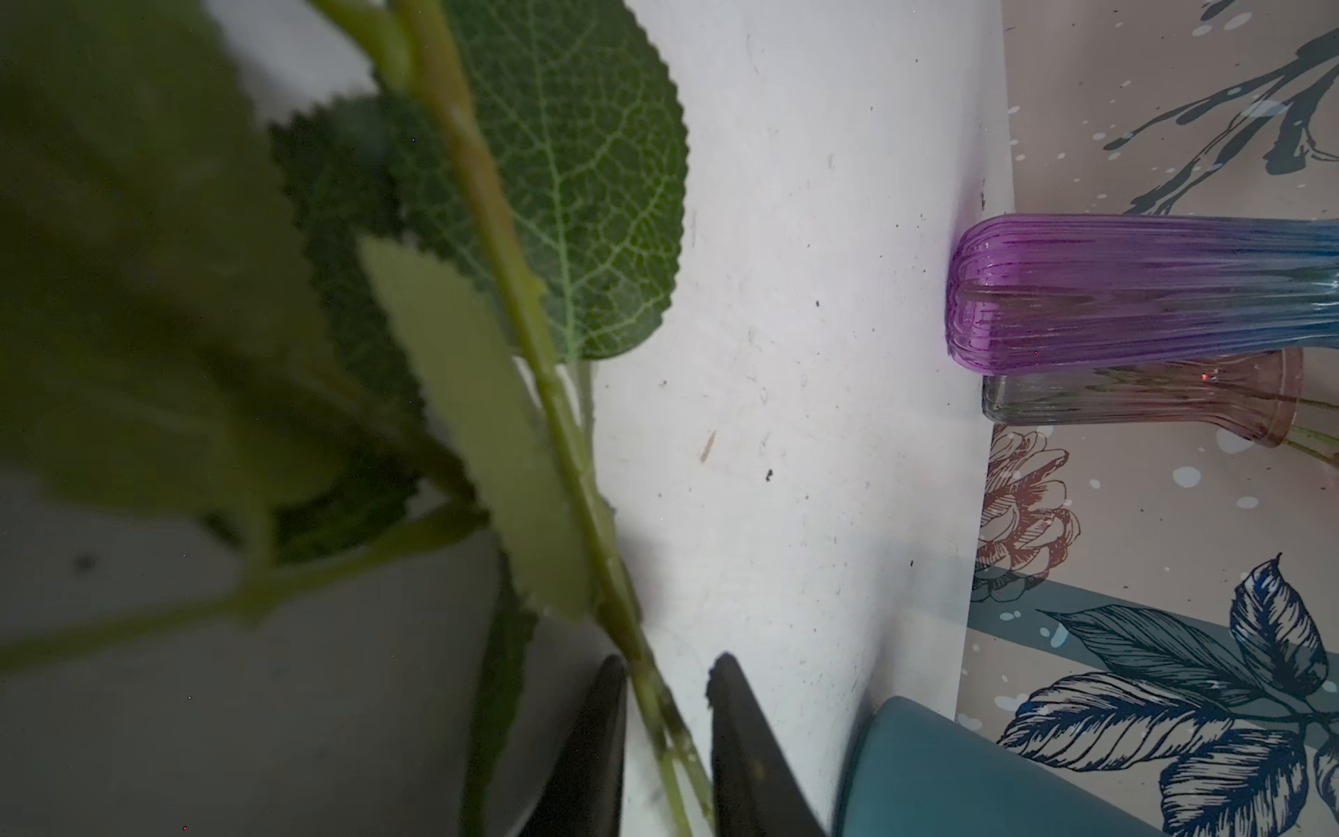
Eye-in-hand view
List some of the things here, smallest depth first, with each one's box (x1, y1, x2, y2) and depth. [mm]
teal container: [837, 698, 1162, 837]; 226 mm
purple blue glass vase: [946, 215, 1339, 375]; 298 mm

